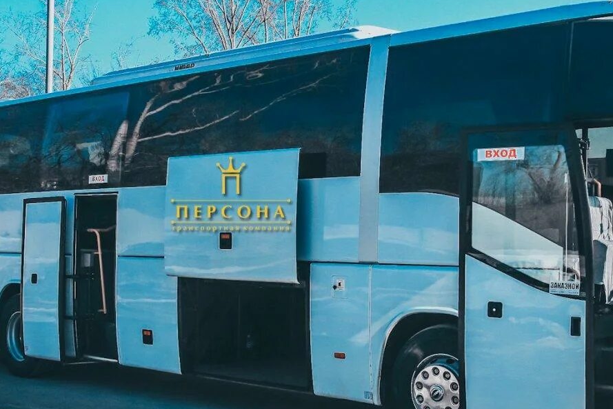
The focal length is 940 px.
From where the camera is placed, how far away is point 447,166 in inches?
294

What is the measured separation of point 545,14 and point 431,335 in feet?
8.82

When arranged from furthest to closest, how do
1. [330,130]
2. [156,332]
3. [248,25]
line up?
1. [248,25]
2. [156,332]
3. [330,130]

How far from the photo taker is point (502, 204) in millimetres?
7010

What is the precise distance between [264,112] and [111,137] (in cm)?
255

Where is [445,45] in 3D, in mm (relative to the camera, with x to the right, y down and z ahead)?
(1147, -1315, 7745)

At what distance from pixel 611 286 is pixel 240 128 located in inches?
160

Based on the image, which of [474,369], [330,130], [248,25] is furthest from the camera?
[248,25]

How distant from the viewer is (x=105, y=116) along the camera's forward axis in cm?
1097

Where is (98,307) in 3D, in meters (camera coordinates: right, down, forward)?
(-2.44, 1.22, 11.14)

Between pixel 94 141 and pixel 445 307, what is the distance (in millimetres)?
5331

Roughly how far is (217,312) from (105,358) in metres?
1.95

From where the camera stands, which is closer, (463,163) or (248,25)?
(463,163)

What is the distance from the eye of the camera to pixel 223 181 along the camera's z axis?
364 inches

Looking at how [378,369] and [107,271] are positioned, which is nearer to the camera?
[378,369]

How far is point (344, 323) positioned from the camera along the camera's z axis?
8.20 metres

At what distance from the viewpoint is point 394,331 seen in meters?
7.88

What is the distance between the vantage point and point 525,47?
719cm

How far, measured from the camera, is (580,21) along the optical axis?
6.93 meters

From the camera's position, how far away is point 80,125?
11.3 meters

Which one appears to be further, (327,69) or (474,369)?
(327,69)

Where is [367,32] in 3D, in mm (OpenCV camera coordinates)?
(552, -1557, 8515)

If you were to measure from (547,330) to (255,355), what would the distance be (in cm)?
406
